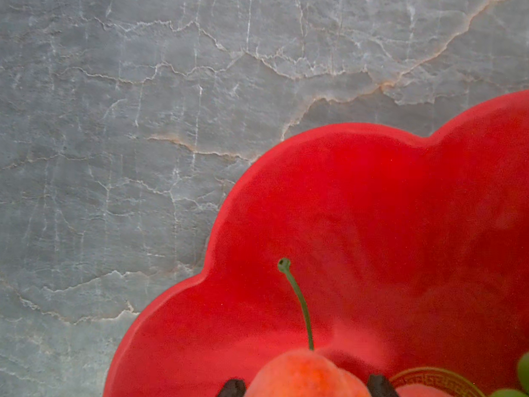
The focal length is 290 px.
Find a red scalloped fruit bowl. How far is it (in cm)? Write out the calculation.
Pixel: (435, 217)
Edge pixels: (361, 123), (425, 365)
Size in the image = √((425 − 361)² + (365 − 123)²) = 250 px
Actual size ≈ 10.5 cm
Depth = focal length × actual size ÷ size in the image = 290 × 10.5 ÷ 250 = 12.2 cm
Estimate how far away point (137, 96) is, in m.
0.174
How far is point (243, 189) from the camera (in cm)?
10.3
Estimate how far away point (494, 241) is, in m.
0.121
